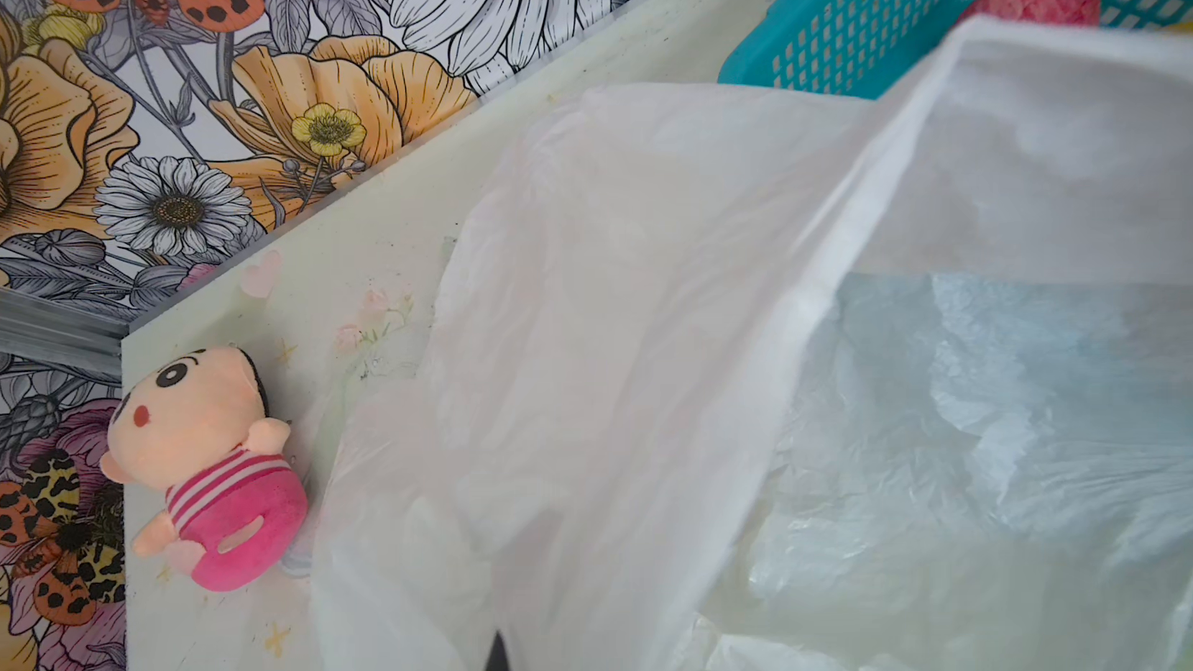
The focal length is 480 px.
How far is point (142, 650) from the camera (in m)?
0.40
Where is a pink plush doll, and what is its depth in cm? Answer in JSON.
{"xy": [195, 436], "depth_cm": 35.9}
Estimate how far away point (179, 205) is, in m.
0.47
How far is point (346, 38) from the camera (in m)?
0.41
